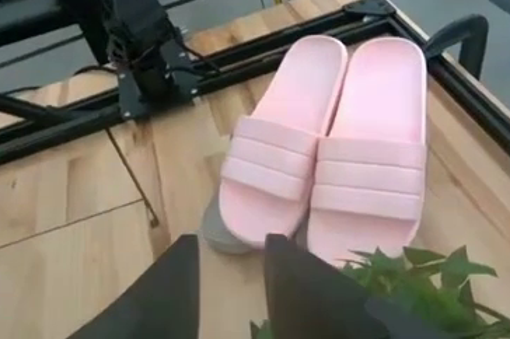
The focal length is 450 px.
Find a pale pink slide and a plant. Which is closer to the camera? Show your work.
Pale pink slide: pixel (268, 167), depth ≈ 45.6 cm
Plant: pixel (423, 279), depth ≈ 29.2 cm
Comparison: 29.2 < 45.6
Closer to the camera: plant
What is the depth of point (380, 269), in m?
0.315
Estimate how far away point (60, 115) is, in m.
0.717
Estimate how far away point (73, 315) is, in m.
0.458
